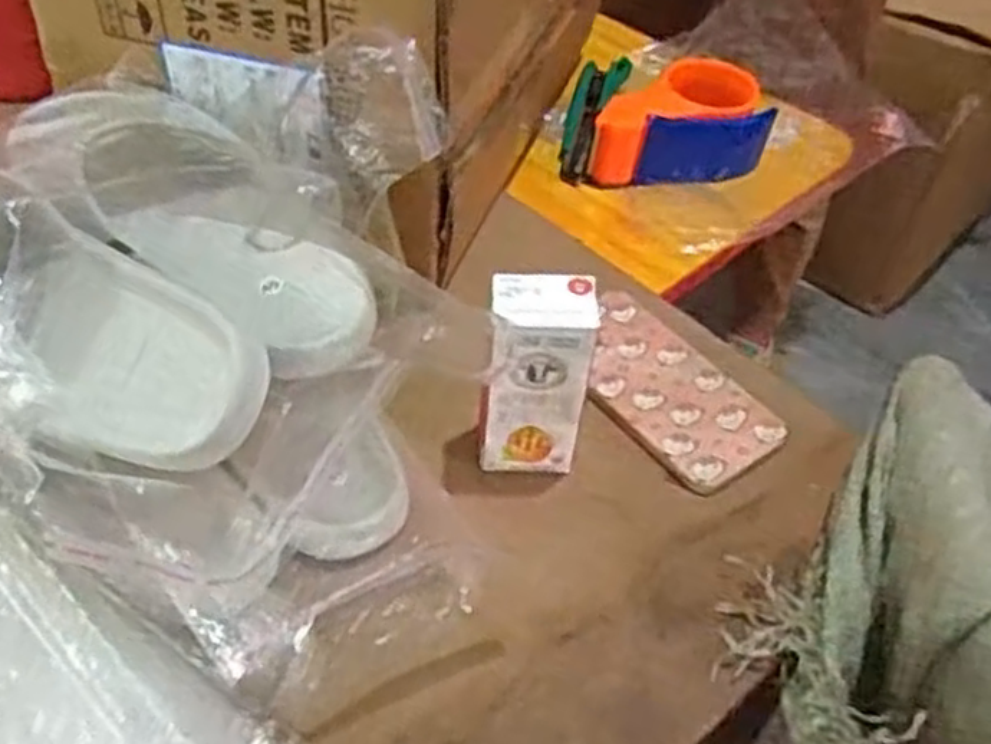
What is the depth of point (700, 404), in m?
0.65
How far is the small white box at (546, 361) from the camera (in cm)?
58.1
